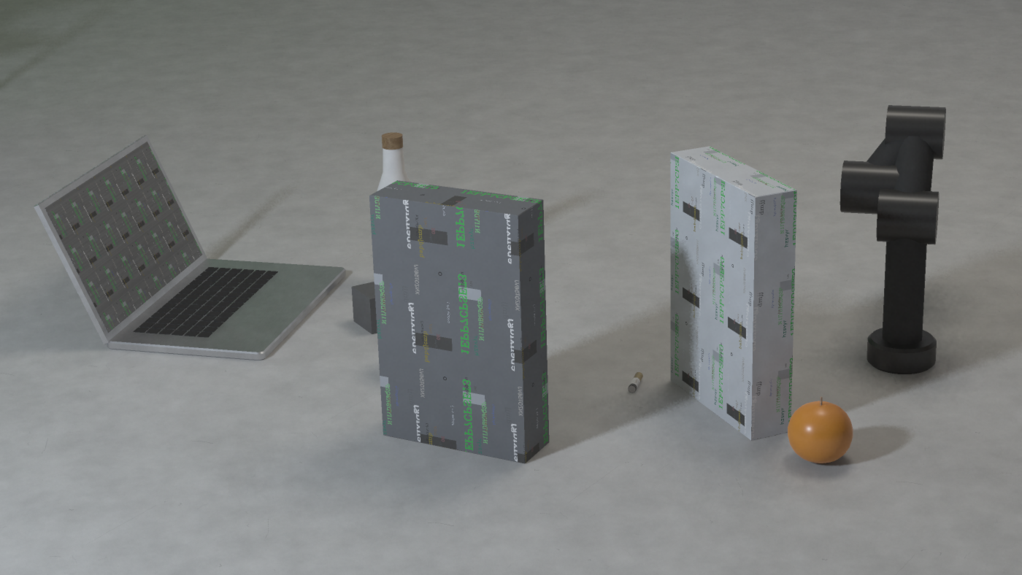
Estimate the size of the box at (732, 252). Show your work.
Physical span: about 32.1 cm
Edge pixels: (730, 424), (734, 158)
Apparent span = sqrt((734 - 730)^2 + (424 - 158)^2) = 266 px
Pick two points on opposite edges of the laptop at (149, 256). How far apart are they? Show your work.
Physical span: about 37.0 cm
Edge pixels: (55, 192), (278, 343)
Apparent span = sqrt((278 - 55)^2 + (343 - 192)^2) = 269 px
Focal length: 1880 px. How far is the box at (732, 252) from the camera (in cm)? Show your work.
Distance = focal length * physical span / apparent span = 1880 * 32.1 / 266 = 226.9 cm
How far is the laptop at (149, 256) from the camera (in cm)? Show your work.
Distance = focal length * physical span / apparent span = 1880 * 37.0 / 269 = 258.6 cm
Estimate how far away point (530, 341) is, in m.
2.17
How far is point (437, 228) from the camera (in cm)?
214.8
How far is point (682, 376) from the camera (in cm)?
238.2
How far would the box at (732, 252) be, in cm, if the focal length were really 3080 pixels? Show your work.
Distance = focal length * physical span / apparent span = 3080 * 32.1 / 266 = 371.7 cm
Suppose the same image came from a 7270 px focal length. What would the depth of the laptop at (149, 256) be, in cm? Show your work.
Distance = focal length * physical span / apparent span = 7270 * 37.0 / 269 = 1000.0 cm
